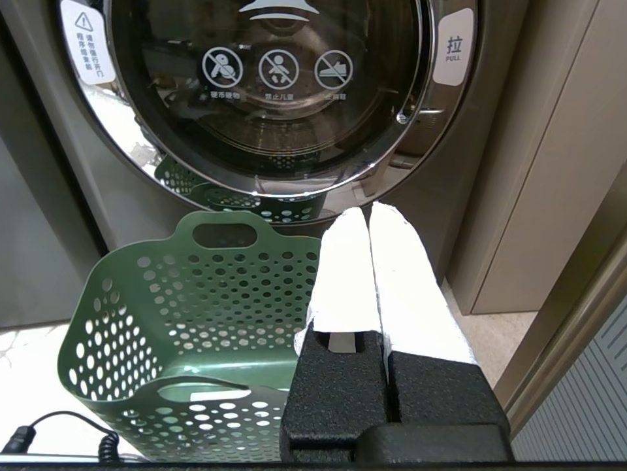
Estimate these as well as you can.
Input: Point to the laundry basket, then give the depth in cm. If it isn't there, say NOT_FOUND.
Output: column 187, row 314, 79 cm
Input: How long would a straight line from the spot at pixel column 520, row 432 to the spot at pixel column 347, row 114 be? Roughly is fine.
Output: The distance is about 50 cm.
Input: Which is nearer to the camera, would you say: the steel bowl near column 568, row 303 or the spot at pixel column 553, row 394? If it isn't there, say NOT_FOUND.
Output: NOT_FOUND
